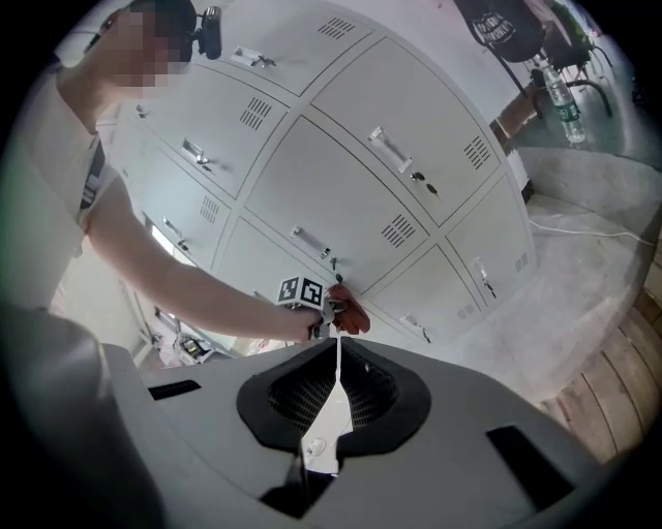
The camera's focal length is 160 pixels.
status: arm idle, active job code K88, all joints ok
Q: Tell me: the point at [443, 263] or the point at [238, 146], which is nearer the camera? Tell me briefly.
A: Should be the point at [238, 146].
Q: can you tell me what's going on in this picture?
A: a person in a light shirt and dark cap is reaching an arm out in front of a wall of grey metal lockers, seen through a fisheye lens.
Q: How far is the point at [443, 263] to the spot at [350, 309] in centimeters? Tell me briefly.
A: That's roughly 30.0 centimeters.
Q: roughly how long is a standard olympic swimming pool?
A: about 50 metres
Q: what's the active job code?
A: the active job code is K88.
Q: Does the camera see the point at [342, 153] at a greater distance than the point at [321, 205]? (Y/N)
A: N
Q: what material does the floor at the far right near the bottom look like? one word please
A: wood
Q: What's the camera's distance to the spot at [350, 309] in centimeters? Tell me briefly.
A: It's about 41.8 centimeters away.
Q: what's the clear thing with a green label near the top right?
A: a plastic bottle
